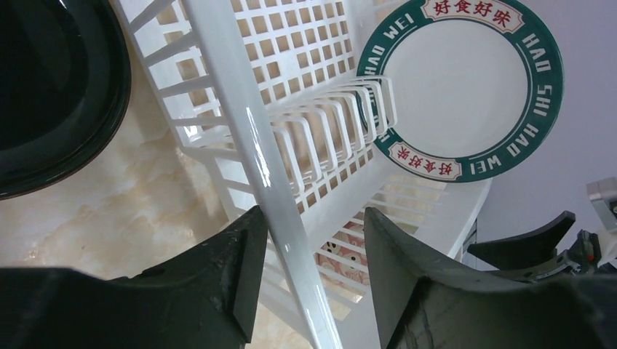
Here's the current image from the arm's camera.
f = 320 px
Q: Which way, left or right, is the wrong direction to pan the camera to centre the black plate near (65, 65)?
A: right
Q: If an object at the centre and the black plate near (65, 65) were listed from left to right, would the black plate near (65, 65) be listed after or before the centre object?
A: before
